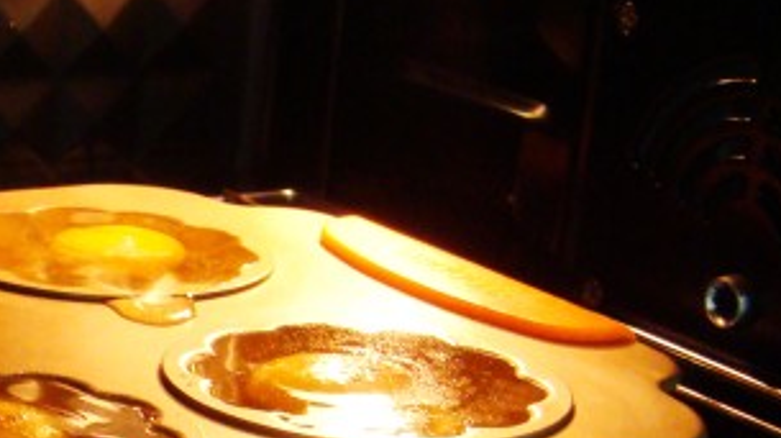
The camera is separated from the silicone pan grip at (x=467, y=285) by 26.6 inches.
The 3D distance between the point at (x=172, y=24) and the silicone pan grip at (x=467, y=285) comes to 5.5 inches.
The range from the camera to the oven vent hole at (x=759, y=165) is 25.9 inches.
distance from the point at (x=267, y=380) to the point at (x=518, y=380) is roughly 2.0 inches
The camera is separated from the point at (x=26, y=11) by 29.9 inches.
